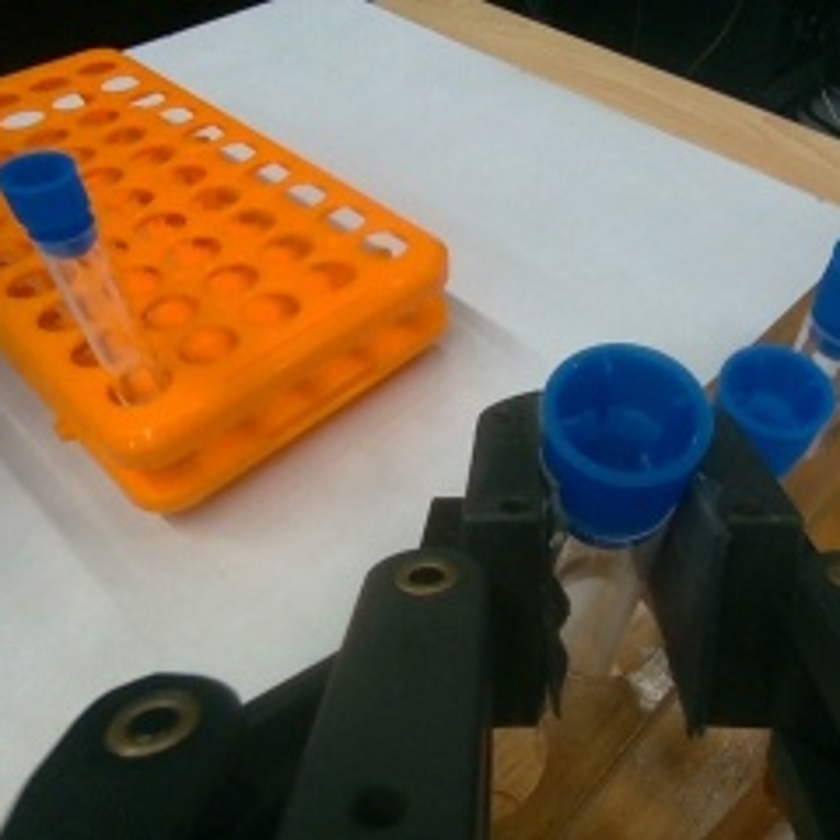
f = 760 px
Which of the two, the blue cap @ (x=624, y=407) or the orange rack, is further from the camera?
It would be the orange rack.

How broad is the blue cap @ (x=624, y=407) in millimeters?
About 17 mm, judging by the image.

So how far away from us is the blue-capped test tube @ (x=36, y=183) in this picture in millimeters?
About 160 mm from the camera.

